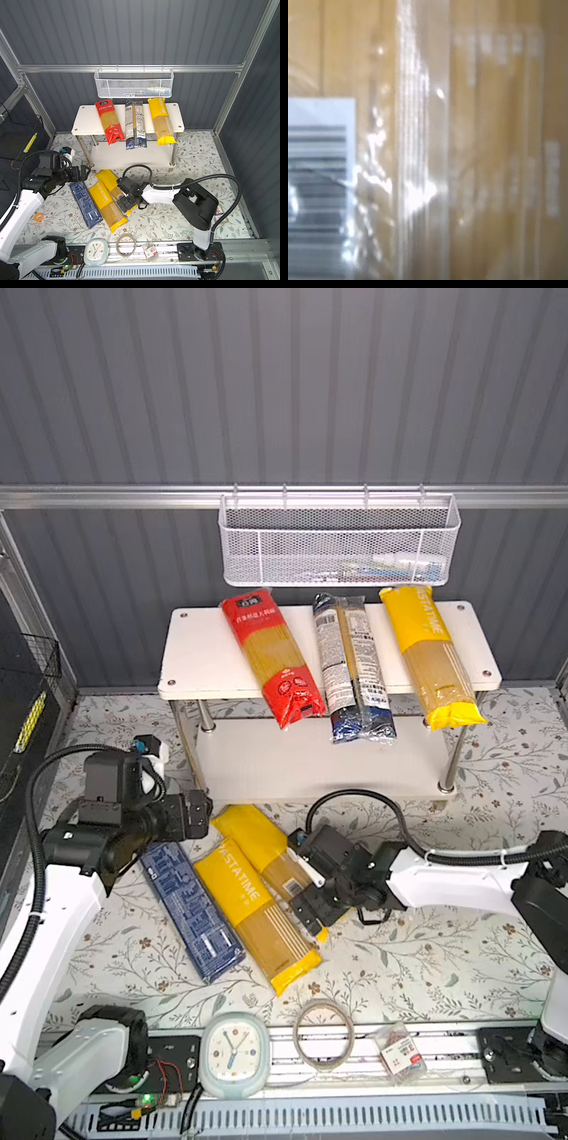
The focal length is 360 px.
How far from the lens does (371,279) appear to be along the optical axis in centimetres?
7.3

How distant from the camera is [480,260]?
0.072m

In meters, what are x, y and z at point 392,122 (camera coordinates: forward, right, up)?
(0.068, -0.007, 0.003)

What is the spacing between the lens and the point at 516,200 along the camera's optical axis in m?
0.071

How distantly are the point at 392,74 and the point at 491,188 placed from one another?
0.091 ft

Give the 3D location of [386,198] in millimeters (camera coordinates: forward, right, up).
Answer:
(70, -8, -10)

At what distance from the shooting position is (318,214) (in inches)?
2.80

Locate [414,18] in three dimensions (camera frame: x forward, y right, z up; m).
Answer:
(0.065, -0.003, 0.022)

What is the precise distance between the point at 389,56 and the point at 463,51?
0.014m

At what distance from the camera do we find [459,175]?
0.069 meters

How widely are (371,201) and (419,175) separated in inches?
0.42

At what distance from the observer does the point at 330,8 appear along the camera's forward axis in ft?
0.214

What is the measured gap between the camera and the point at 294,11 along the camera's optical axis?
2.58 inches

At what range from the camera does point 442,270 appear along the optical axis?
0.236 feet

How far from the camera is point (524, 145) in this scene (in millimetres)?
69

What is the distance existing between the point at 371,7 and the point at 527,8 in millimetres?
30
